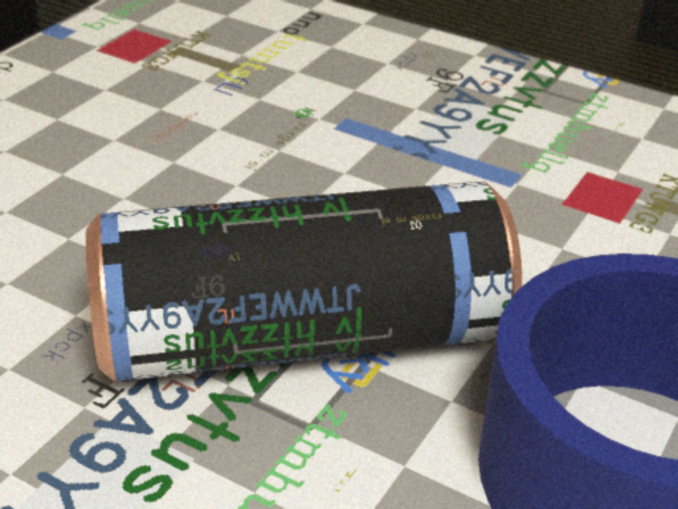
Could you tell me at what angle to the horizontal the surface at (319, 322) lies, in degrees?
83 deg
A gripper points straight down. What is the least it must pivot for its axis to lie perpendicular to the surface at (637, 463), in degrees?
0 deg
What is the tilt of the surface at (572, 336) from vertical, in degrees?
0 deg
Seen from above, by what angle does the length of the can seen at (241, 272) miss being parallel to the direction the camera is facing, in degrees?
78 deg
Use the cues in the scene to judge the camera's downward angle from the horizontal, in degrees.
37 deg
